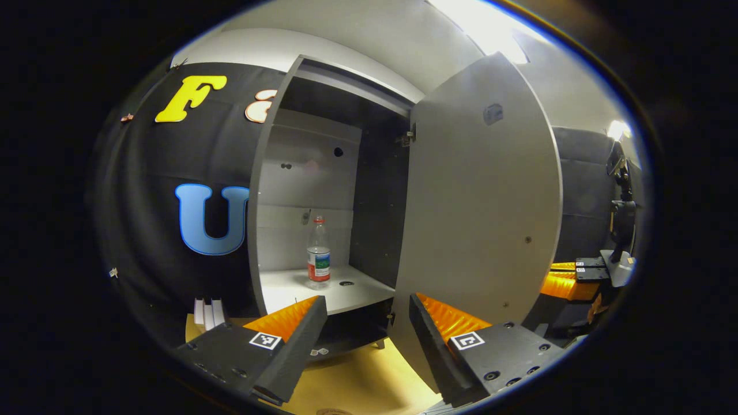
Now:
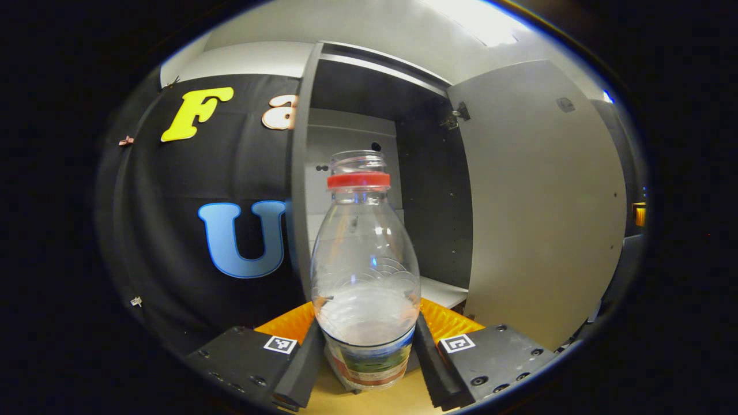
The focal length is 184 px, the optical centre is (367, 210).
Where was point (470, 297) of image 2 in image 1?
[395, 296]
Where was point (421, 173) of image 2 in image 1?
[371, 180]
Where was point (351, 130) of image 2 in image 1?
[319, 133]
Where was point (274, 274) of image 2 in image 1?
[233, 253]
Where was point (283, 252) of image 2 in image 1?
[244, 235]
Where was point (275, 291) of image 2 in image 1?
[232, 270]
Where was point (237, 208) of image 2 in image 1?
[209, 190]
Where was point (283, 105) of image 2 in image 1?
[267, 100]
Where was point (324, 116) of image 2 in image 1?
[294, 118]
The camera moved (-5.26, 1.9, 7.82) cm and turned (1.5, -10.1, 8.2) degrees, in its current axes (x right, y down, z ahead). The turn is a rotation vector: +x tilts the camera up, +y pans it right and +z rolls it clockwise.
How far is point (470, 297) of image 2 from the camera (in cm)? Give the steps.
Same point in image 1: (395, 296)
Lens distortion: too large to triangulate
Depth ≈ 35.2 cm
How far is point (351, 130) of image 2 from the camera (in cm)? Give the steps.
Same point in image 1: (319, 133)
Lens distortion: too large to triangulate
Depth ≈ 53.8 cm
